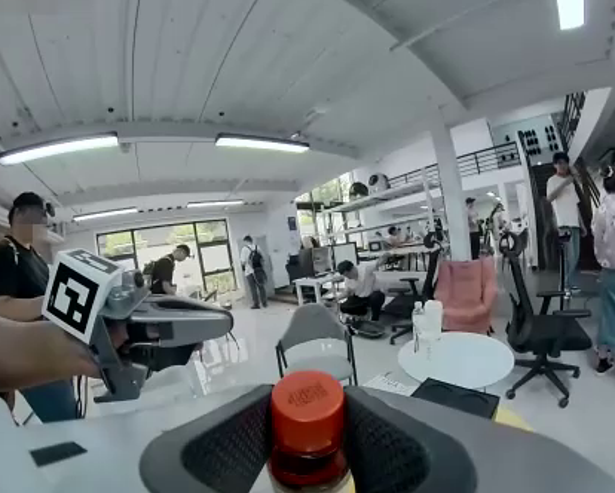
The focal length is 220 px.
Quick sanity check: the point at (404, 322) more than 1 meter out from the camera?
yep

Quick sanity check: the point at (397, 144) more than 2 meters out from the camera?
yep

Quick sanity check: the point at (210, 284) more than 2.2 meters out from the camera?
yep

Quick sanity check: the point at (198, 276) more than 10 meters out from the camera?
nope

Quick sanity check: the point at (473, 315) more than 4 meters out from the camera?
nope

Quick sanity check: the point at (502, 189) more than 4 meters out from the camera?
yep

